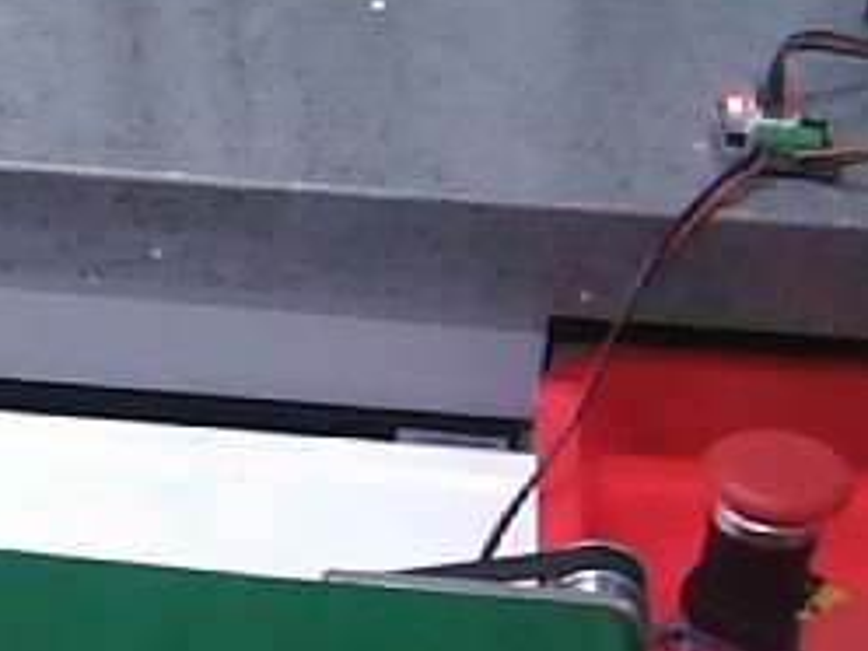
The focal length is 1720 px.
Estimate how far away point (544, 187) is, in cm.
54.0
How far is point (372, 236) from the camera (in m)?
0.545
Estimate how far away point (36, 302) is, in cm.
59.1
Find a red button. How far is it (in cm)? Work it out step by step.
Pixel: (782, 481)
Endpoints: (712, 479), (852, 479)
Span in pixels = 852 - 712 = 140 px
Real span ~ 3.5 cm
Depth = focal length * real span / span in pixels = 1720 * 3.5 / 140 = 43.0 cm
